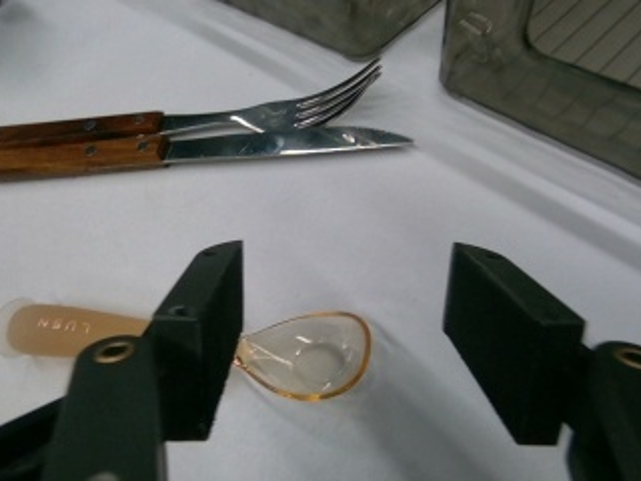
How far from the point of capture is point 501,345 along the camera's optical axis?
80mm

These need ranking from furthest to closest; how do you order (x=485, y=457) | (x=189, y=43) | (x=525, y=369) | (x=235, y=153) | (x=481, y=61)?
(x=189, y=43) → (x=235, y=153) → (x=481, y=61) → (x=485, y=457) → (x=525, y=369)

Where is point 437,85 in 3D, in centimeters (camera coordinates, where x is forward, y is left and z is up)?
(19.2, -5.1, 6.8)

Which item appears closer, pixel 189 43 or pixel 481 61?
pixel 481 61

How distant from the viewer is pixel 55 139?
205 millimetres

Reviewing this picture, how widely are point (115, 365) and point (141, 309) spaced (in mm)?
102

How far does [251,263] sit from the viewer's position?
0.523 ft

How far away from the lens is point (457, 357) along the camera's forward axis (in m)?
0.129

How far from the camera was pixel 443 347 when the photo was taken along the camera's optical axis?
0.432ft

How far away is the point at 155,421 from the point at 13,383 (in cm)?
13.6

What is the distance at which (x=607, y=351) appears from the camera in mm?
68

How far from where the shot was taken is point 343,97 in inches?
7.45

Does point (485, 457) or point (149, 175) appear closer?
point (485, 457)

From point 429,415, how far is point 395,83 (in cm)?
14.2

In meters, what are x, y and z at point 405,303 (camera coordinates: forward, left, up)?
(0.141, -0.027, -0.020)

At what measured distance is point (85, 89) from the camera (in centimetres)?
24.2

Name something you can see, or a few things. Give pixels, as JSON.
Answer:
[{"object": "clear amber plastic spoon", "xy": [303, 355]}]

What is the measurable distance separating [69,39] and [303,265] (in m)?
0.246
